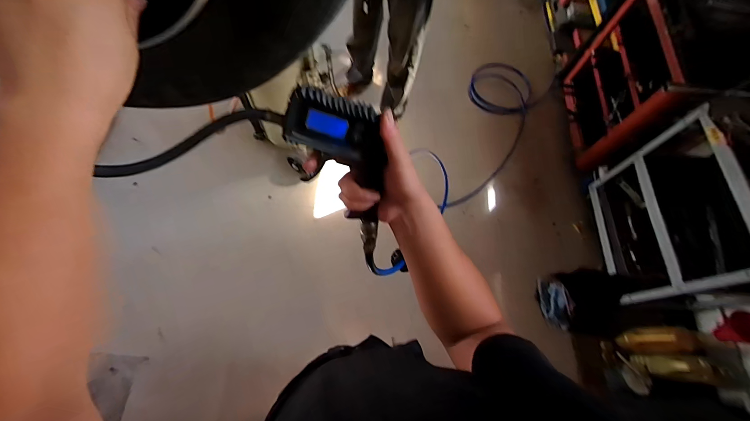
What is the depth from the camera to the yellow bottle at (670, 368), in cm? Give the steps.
Edge pixels: (630, 361), (718, 371)
Actual span across the view ≈ 37.2 cm
Span in the image = sqrt((718 - 630)^2 + (371 - 361)^2) = 89 px
Focal length ≈ 320 px
Distance from the camera = focal length * actual span / span in the image = 320 * 37.2 / 89 = 133.8 cm
